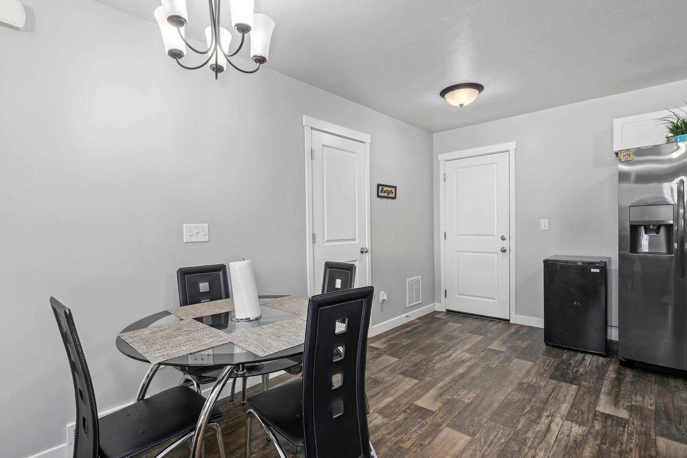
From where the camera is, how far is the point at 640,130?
311 centimetres

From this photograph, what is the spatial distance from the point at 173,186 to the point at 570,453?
2.76 metres

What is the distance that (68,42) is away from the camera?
181 cm

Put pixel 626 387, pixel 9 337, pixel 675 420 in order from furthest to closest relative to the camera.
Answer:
pixel 626 387, pixel 675 420, pixel 9 337

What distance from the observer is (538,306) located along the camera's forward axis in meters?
3.89

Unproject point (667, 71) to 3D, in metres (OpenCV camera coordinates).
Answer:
(2.69, -1.31, 2.87)

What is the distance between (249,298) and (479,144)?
146 inches

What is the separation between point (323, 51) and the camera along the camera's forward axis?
2494mm

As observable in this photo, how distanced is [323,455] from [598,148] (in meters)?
3.87

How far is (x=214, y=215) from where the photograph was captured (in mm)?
2402

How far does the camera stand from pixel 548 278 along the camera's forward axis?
3351 millimetres

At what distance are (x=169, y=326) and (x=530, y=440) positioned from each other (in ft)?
6.68

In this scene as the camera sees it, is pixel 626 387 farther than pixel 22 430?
Yes

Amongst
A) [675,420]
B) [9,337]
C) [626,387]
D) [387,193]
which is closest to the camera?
[9,337]

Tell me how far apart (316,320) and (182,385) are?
1038 mm

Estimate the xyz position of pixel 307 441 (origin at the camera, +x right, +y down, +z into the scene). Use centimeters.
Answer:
(-12, 73, 115)

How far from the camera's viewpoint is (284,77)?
113 inches

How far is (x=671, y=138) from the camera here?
110 inches

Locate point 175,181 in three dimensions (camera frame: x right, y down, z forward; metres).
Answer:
(-1.10, -0.31, 2.21)

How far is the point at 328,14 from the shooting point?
6.73 feet

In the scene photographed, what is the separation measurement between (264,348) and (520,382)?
7.34 feet

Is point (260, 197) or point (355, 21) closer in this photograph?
point (355, 21)

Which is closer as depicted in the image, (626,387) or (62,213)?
(62,213)
